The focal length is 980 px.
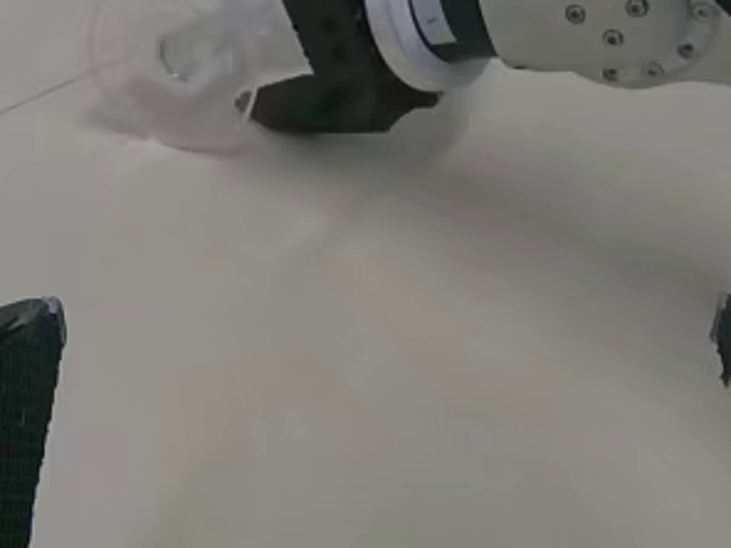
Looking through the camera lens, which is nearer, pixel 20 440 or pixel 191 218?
pixel 20 440

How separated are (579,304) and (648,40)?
8.9 centimetres

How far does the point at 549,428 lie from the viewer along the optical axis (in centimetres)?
27.5

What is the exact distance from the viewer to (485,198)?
14.90 inches

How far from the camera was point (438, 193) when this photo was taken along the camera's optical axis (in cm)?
37.8

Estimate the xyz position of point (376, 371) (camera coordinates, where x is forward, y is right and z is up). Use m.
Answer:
(0.287, 0.003, -0.028)

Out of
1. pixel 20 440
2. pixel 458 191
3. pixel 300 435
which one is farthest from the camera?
pixel 458 191

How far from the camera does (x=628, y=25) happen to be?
280 millimetres

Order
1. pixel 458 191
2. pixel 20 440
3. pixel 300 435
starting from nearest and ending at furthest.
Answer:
pixel 20 440
pixel 300 435
pixel 458 191

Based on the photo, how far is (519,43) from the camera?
0.31 m

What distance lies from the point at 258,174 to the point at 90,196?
64 millimetres

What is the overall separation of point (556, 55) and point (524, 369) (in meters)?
0.10

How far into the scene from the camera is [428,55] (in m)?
0.33

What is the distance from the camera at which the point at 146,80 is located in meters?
0.40

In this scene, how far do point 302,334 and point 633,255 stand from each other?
0.13 meters

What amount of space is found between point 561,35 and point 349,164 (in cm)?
11.8

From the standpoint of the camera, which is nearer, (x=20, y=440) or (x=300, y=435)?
(x=20, y=440)

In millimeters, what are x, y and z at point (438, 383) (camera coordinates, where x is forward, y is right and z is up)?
(286, 21, -31)

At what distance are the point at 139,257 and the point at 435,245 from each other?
4.03 inches

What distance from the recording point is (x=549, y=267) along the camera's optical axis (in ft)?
1.12

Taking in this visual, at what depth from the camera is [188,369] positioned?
0.28 meters

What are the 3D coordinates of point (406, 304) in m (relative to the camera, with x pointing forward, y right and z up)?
(0.316, 0.013, -0.009)

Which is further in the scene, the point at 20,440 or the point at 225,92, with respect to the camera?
the point at 225,92
